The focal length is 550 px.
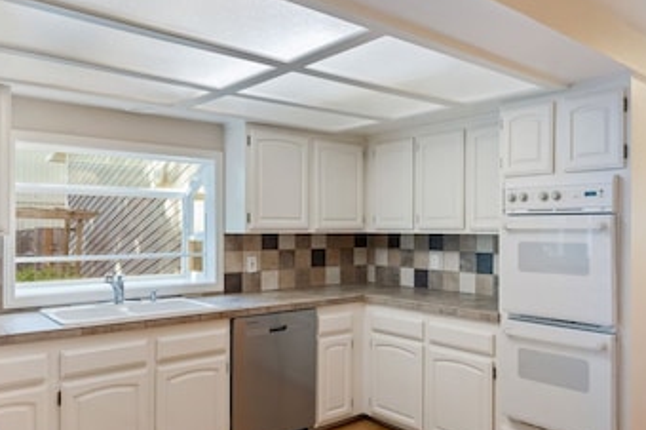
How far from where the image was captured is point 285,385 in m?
3.33

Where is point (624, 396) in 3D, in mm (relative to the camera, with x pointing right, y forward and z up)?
(1380, 2384, -829)

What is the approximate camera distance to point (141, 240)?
3655 millimetres

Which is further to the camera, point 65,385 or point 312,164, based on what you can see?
point 312,164

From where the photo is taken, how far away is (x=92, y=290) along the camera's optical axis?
11.0 feet

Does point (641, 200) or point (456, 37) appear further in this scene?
point (641, 200)

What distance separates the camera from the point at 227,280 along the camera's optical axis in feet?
12.5

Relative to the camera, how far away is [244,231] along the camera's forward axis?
11.9ft

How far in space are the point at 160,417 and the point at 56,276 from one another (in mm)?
1075

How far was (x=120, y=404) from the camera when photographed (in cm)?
275

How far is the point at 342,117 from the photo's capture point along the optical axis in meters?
3.49

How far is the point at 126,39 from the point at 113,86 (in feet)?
2.54

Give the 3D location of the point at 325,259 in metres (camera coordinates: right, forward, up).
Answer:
(0.04, 4.33, -0.35)

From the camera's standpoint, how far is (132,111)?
3.40 metres

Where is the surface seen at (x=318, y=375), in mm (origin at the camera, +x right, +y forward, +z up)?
(-18, 3493, -1023)

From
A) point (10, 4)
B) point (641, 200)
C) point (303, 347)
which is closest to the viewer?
point (10, 4)

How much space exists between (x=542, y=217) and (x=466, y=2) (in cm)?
137

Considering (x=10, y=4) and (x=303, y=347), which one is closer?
(x=10, y=4)

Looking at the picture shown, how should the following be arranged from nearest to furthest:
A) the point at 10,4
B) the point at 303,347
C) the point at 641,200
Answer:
the point at 10,4
the point at 641,200
the point at 303,347

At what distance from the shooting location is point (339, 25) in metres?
1.95

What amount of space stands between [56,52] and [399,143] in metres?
2.28

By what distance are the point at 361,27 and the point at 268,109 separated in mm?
1432

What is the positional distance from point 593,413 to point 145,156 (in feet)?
9.57
